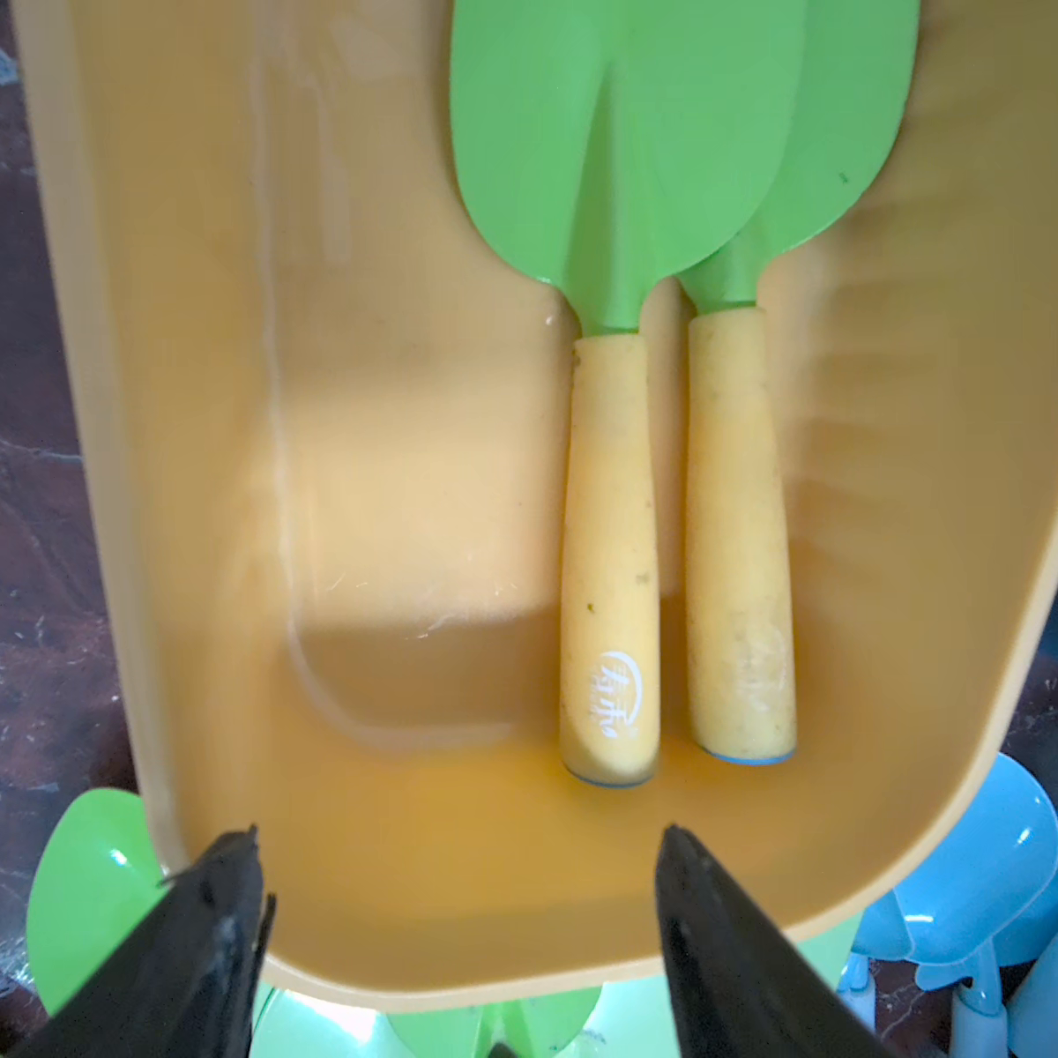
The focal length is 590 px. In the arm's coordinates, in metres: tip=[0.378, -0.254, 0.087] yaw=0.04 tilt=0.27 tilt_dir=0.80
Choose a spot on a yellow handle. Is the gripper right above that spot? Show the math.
Yellow handle: at (608, 607)
Going straight down, the gripper lands at: (404, 648)
Gap right in the picture ~ 0.044 m
Gap up in the picture ~ 0.020 m
Picture right, in the arm's axes = (cos(yaw), sin(yaw)) = (cos(0.04), sin(0.04)) = (0.999, 0.040)
Picture up, in the arm's axes = (-sin(yaw), cos(yaw)) = (-0.040, 0.999)
Move = gap right * picture right + gap up * picture up = 0.044 * (0.999, 0.040) + 0.020 * (-0.040, 0.999) = (0.043, 0.022) m
New position = tip + move = (0.378, -0.254) + (0.043, 0.022) = (0.421, -0.232) m
Length of the move = sqrt(0.043**2 + 0.022**2) = 0.048 m
Lined up (within 0.02 m)? 0.048 >= 0.02, so no
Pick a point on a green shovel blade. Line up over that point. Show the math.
Green shovel blade: at (620, 104)
Going straight down, the gripper lands at: (404, 648)
Gap right in the picture ~ 0.046 m
Gap up in the picture ~ 0.118 m
Picture right, in the arm's axes = (cos(yaw), sin(yaw)) = (cos(0.04), sin(0.04)) = (0.999, 0.040)
Picture up, in the arm's axes = (-sin(yaw), cos(yaw)) = (-0.040, 0.999)
Move = gap right * picture right + gap up * picture up = 0.046 * (0.999, 0.040) + 0.118 * (-0.040, 0.999) = (0.041, 0.120) m
New position = tip + move = (0.378, -0.254) + (0.041, 0.120) = (0.419, -0.134) m
Length of the move = sqrt(0.041**2 + 0.120**2) = 0.127 m
Lined up already (within 0.02 m)? 0.127 >= 0.02, so no
